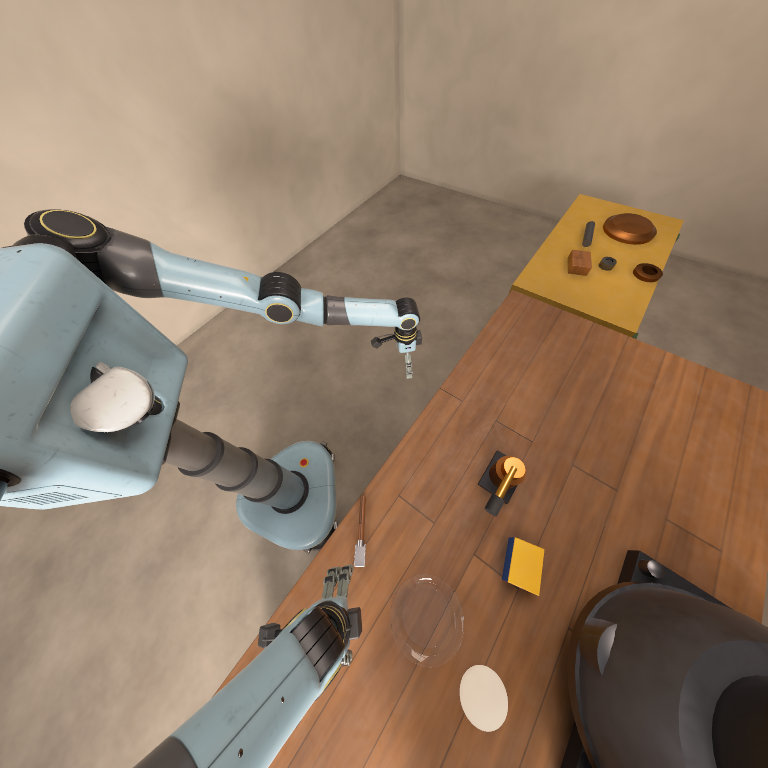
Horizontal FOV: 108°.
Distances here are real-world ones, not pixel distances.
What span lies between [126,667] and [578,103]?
433.5cm

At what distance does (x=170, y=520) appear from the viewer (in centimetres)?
156.9

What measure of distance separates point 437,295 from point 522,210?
1.475m

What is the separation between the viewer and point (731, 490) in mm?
756

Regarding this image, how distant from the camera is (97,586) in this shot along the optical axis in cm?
143.4

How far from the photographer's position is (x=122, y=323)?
48.2 cm

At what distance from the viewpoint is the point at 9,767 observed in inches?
44.88

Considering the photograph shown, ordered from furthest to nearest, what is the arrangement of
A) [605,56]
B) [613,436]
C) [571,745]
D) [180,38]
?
[605,56] > [180,38] > [613,436] > [571,745]

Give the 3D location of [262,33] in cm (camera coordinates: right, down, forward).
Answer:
(-73.6, -212.3, 168.6)

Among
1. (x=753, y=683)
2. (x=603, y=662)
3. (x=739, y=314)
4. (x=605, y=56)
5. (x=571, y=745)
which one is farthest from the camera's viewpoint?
(x=739, y=314)

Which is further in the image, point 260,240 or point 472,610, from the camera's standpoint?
point 260,240

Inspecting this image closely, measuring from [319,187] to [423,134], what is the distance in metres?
1.290

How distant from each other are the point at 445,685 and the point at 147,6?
282.6 centimetres

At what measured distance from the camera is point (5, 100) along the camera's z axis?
114.9 centimetres

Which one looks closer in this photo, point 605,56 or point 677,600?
point 677,600

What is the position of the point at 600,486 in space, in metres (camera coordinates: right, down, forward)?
(0.608, 0.288, 0.782)

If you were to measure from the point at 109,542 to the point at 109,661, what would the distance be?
53.7cm

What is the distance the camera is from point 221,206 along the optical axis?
1973mm

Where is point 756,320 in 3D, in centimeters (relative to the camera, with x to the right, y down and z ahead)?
(263.2, -44.9, 196.6)

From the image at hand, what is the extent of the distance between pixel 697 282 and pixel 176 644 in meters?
4.061

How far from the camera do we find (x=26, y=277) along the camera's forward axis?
13.95 inches

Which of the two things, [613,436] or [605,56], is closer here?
[613,436]

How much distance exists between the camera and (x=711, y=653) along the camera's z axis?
422 mm
